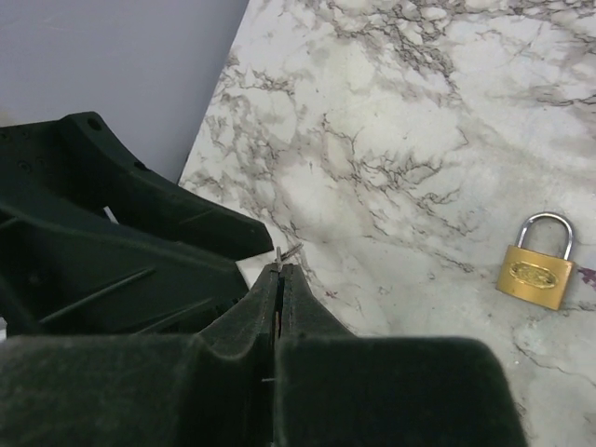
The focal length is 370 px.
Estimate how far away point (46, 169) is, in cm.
17.1
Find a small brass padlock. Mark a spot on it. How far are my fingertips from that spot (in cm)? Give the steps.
Where the fingertips would meet: at (286, 274), depth ≈ 14.9 cm
Small brass padlock: at (535, 277), depth ≈ 22.3 cm
Forward = object depth − fingertip depth = 22.3 − 14.9 = 7.4 cm
Right of the fingertips ≈ 15.1 cm
Down from the fingertips ≈ 1.2 cm
Distance = √(forward² + right² + down²) = √(7.4² + 15.1² + 1.2²) = 16.9 cm
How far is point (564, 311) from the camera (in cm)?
22.1
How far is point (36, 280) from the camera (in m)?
0.143
